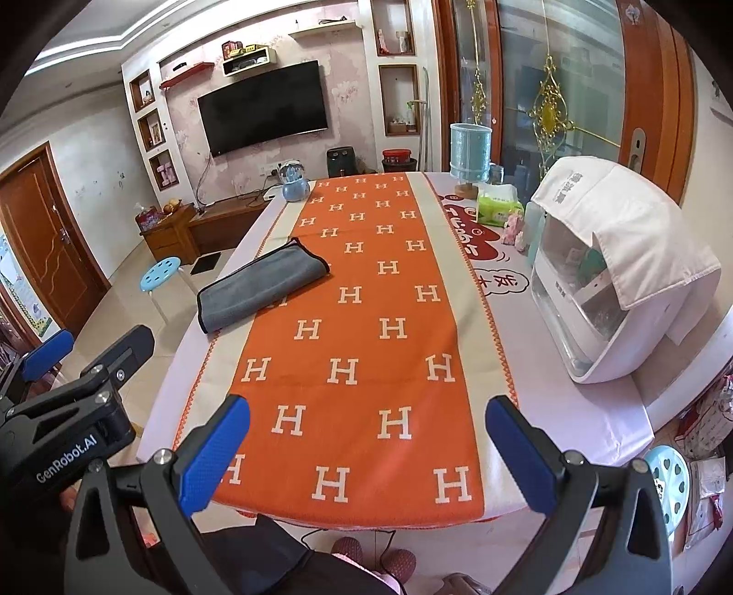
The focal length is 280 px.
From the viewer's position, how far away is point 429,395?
0.380 meters

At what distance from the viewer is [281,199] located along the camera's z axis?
99.8 centimetres

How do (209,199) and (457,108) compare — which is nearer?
(457,108)

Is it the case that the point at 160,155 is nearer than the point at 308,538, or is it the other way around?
the point at 308,538

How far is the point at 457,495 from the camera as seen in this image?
0.900 feet

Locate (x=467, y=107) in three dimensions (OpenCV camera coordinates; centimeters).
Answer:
(55.2, -114.8, 117.1)

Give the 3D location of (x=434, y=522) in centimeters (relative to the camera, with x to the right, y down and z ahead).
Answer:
(8.0, 25.0, 26.1)

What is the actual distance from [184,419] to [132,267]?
3450mm

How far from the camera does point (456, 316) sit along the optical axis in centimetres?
48.1

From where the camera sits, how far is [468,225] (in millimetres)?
714

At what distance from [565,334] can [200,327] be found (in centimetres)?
71.6

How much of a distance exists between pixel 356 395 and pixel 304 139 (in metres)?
2.362

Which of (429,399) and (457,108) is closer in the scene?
(429,399)

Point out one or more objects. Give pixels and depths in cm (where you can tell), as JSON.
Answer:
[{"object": "blue container", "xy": [469, 148], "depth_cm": 71.6}, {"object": "tissue pack", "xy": [499, 206], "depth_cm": 66.6}, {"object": "blue globe ornament", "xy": [293, 180], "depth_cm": 91.9}, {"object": "white appliance", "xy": [609, 284]}]

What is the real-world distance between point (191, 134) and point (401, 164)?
1971mm

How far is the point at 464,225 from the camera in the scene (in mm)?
716

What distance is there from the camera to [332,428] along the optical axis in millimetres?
358

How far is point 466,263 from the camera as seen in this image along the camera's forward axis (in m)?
0.591
